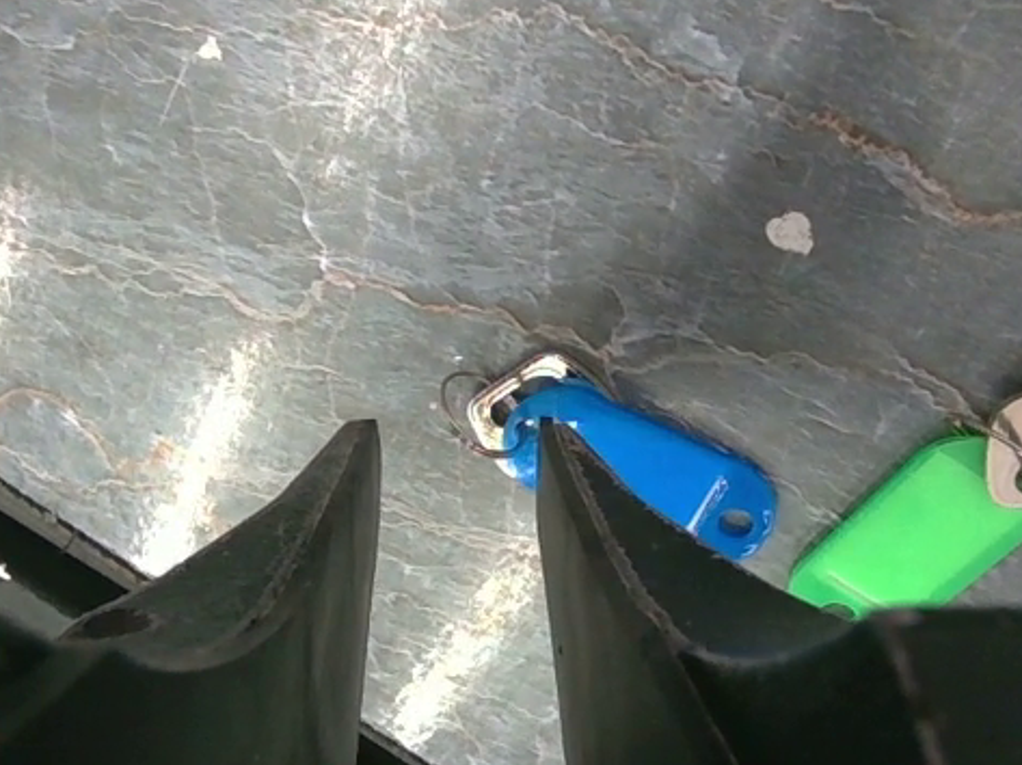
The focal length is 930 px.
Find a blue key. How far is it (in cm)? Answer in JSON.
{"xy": [698, 482], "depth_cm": 15.6}
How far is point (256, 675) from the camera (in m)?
0.062
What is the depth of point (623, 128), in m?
0.139
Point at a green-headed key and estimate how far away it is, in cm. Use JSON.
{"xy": [928, 534], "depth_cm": 14.7}
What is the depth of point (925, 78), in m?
0.124
